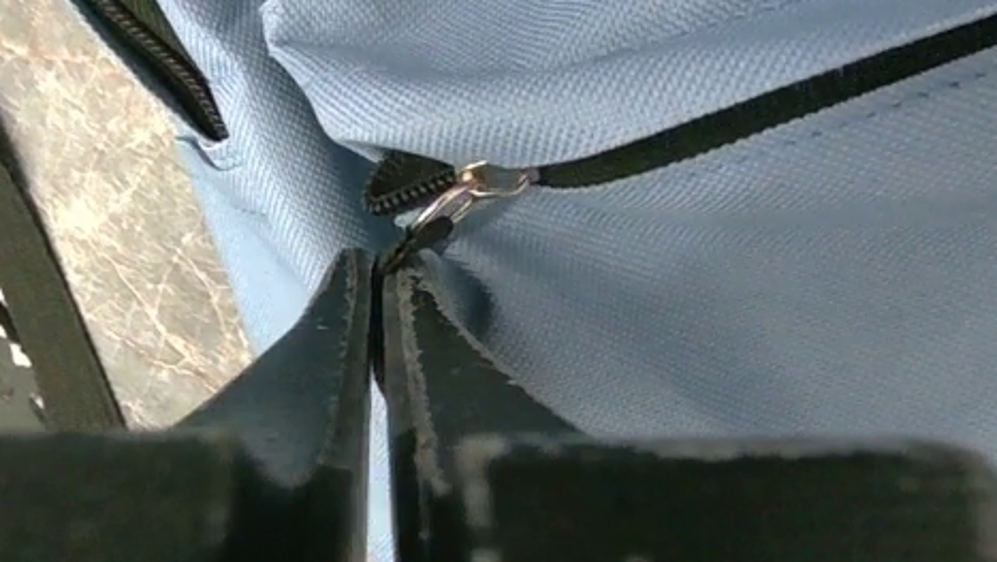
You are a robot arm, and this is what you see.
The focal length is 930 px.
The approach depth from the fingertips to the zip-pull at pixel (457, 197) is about 1.0 centimetres.
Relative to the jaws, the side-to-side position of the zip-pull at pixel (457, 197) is 1.3 centimetres to the right.
